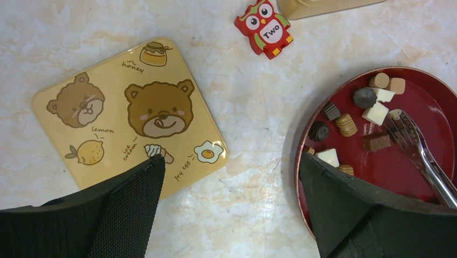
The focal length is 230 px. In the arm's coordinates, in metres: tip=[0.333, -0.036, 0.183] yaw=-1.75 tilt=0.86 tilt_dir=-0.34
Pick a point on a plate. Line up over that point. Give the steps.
Plate: pixel (385, 167)
Where the gripper would land: (210, 140)
Error right in the image ≈ 0.272 m
Error up in the image ≈ -0.047 m
Image right, in the arm's axes = (cos(yaw), sin(yaw)) = (cos(-1.75), sin(-1.75)) = (-0.178, -0.984)
Image up, in the arm's axes = (-sin(yaw), cos(yaw)) = (0.984, -0.178)
Move = error right * image right + error up * image up = 0.272 * (-0.178, -0.984) + (-0.047) * (0.984, -0.178) = (-0.095, -0.259) m
Target = tip + move = (0.333, -0.036) + (-0.095, -0.259) = (0.238, -0.295) m
Distance to move = sqrt((-0.095)^2 + (-0.259)^2) = 0.276 m
Already lined up (within 0.02 m)? 0.276 >= 0.02, so no
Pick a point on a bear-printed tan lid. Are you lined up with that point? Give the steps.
Bear-printed tan lid: pixel (124, 113)
Where the gripper would land: (210, 140)
Error right in the image ≈ -0.104 m
Error up in the image ≈ 0.035 m
Image right, in the arm's axes = (cos(yaw), sin(yaw)) = (cos(-1.75), sin(-1.75)) = (-0.178, -0.984)
Image up, in the arm's axes = (-sin(yaw), cos(yaw)) = (0.984, -0.178)
Move = error right * image right + error up * image up = -0.104 * (-0.178, -0.984) + 0.035 * (0.984, -0.178) = (0.053, 0.096) m
Target = tip + move = (0.333, -0.036) + (0.053, 0.096) = (0.386, 0.060) m
Distance to move = sqrt(0.053^2 + 0.096^2) = 0.110 m
Lined up (within 0.02 m)? 0.110 >= 0.02, so no
